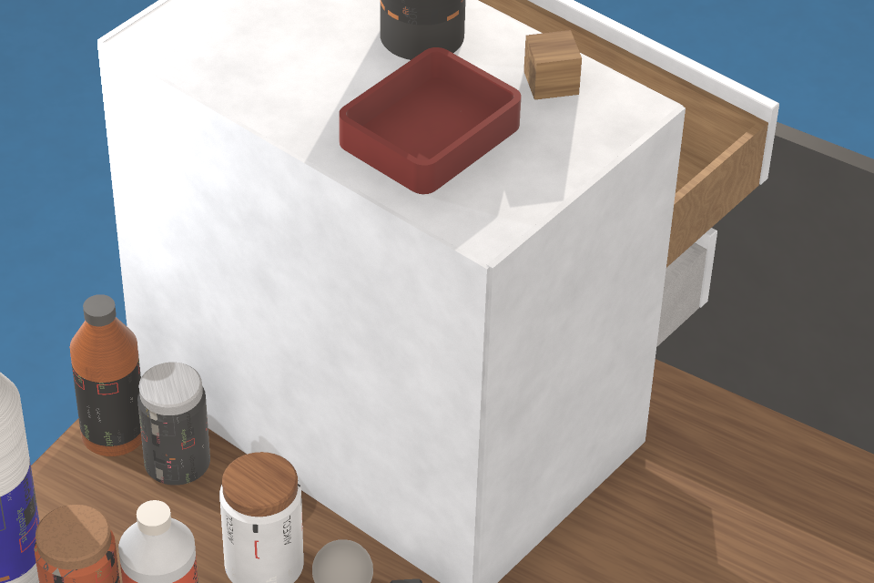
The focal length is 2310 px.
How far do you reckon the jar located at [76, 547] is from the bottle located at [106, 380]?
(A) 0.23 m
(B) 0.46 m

(A)

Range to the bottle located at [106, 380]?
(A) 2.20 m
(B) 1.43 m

(A)

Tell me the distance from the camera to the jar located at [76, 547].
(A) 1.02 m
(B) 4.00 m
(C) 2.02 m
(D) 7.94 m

(C)

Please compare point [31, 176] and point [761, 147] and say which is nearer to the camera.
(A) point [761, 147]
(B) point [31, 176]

(A)

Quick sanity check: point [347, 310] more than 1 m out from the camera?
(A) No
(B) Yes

(B)

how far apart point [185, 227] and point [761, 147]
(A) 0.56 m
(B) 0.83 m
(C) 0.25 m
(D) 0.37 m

(A)

